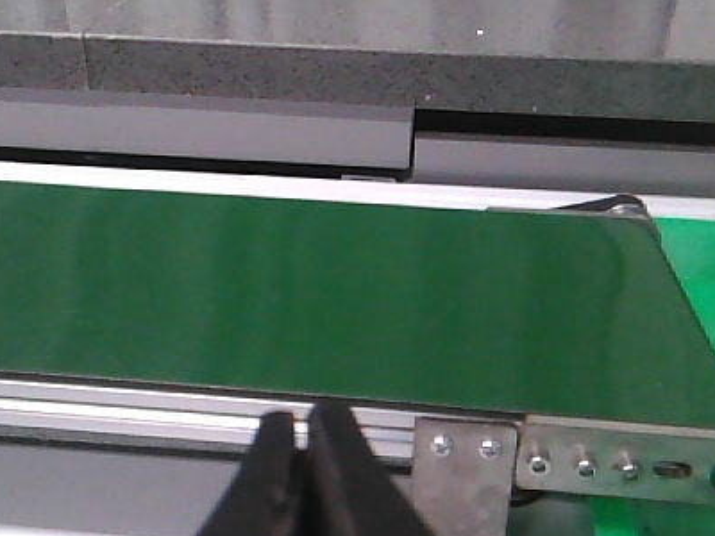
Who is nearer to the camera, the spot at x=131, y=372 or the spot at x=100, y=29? the spot at x=131, y=372
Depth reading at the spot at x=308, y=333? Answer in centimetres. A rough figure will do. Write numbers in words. thirty-three centimetres
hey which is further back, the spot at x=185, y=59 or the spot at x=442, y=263 the spot at x=185, y=59
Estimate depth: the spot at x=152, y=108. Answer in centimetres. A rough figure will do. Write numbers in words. sixty centimetres
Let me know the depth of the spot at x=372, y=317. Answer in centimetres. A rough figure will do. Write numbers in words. thirty-four centimetres
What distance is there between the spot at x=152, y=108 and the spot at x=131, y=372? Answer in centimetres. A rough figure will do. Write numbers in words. thirty-three centimetres
